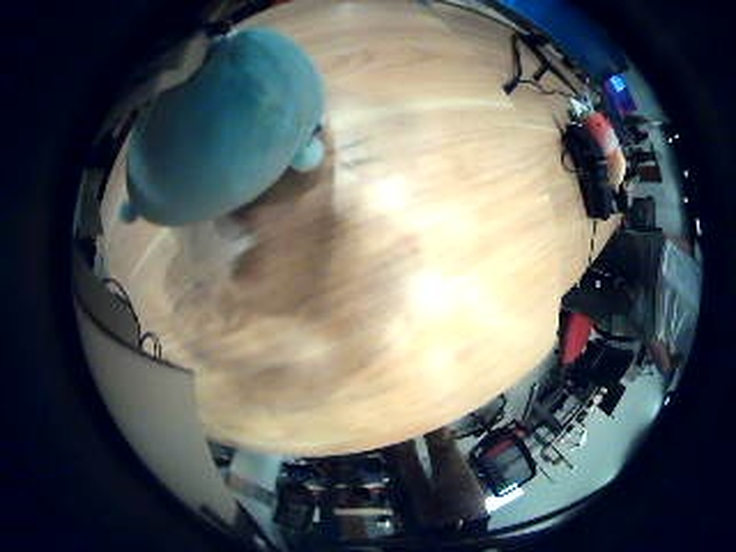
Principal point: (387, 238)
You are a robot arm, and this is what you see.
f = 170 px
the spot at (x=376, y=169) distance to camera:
10.7 centimetres
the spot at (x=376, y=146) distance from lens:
10.5 centimetres
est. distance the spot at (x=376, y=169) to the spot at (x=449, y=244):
7.3 centimetres
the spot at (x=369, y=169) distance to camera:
10.6 centimetres
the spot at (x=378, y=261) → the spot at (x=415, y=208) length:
4.3 centimetres
